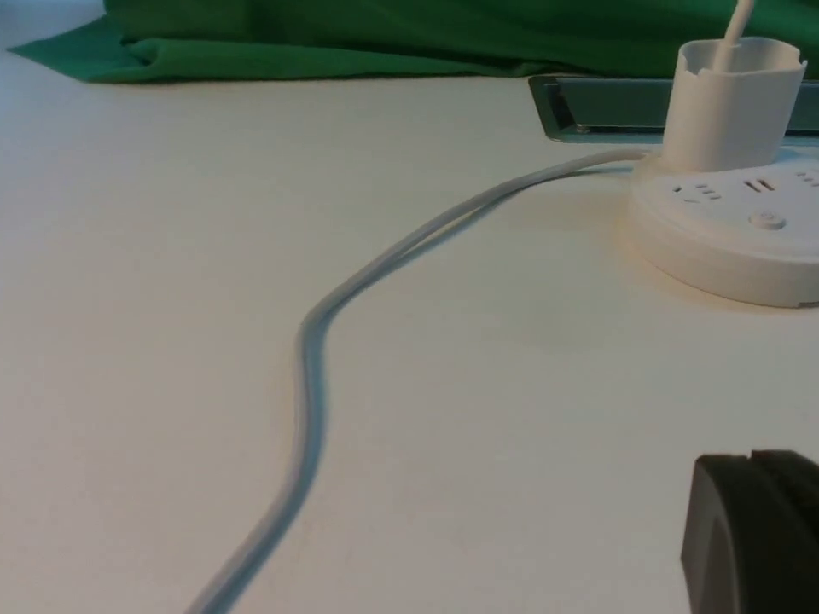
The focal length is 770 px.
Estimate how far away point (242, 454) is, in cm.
30.1
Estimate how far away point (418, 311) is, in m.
0.376
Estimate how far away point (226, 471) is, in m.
0.295
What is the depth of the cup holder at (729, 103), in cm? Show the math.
Physical size ≈ 6.6 cm
Opposite edges: (674, 78), (795, 103)
Size in the image = √((795 − 674)² + (103 − 78)²) = 124 px
Distance = focal length × physical size ÷ size in the image = 770 × 6.6 ÷ 124 = 41.0 cm
